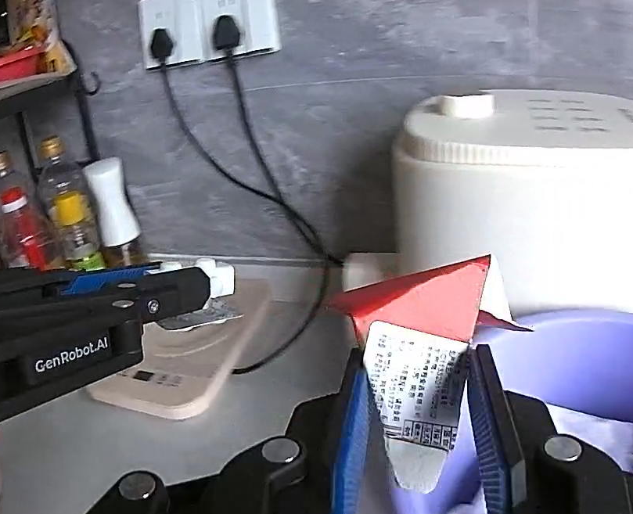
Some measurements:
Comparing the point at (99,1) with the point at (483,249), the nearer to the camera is the point at (483,249).
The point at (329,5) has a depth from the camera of 43.5 cm.
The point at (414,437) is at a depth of 11.5 cm.
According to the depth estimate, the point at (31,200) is 54.3 cm from the camera.
